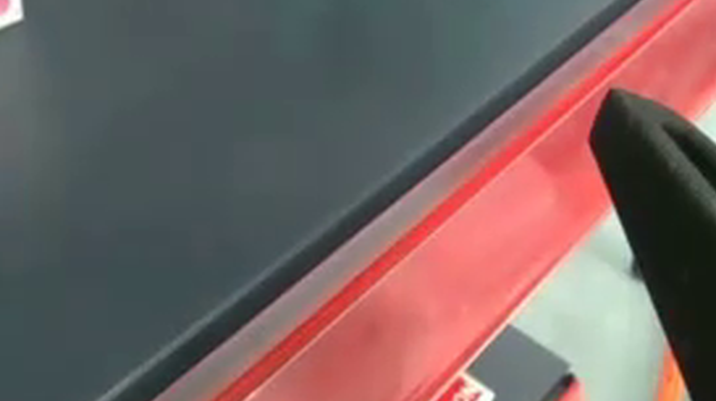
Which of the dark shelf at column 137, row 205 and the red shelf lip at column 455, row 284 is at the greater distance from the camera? red shelf lip
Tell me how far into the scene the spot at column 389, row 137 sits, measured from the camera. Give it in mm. 242
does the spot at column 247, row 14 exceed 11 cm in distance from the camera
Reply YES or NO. YES
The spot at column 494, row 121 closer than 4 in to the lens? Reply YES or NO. NO
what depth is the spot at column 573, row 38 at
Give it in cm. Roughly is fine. 29
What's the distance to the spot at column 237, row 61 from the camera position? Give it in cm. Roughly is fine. 25
